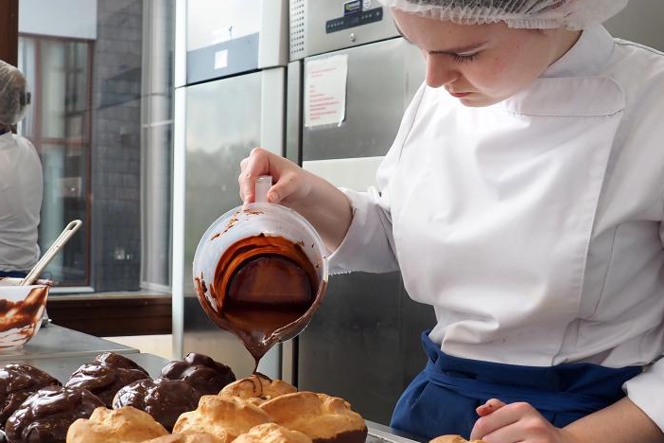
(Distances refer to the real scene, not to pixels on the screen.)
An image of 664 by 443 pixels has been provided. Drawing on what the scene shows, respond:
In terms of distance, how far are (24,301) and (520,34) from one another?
107cm

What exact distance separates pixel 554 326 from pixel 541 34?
1.41ft

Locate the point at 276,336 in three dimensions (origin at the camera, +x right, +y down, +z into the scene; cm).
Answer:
(-8, 16, 140)

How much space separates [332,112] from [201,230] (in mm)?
954

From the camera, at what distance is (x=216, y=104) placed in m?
4.28

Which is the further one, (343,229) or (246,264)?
(343,229)

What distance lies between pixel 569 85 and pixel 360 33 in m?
2.01

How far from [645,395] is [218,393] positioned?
1.90 ft

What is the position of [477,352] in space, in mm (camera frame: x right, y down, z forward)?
(225, 205, 1604)

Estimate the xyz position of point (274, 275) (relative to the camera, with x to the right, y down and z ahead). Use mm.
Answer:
(-82, 78, 1437)

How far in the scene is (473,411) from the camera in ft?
5.10

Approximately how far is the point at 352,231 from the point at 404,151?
0.56 ft

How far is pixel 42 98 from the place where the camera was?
4.62 metres

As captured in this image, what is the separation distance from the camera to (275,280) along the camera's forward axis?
1.44 metres

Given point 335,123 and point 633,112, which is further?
point 335,123

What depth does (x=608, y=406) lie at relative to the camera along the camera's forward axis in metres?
1.45

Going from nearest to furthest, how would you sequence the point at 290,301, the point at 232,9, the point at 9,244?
the point at 290,301 < the point at 9,244 < the point at 232,9

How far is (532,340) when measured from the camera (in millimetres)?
1551

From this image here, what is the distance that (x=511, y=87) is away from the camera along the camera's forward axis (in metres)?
1.52

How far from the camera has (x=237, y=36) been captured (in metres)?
4.16

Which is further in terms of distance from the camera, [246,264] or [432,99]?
[432,99]

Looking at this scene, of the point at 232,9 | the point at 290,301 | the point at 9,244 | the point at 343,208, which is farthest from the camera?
the point at 232,9

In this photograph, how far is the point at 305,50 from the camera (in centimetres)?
378
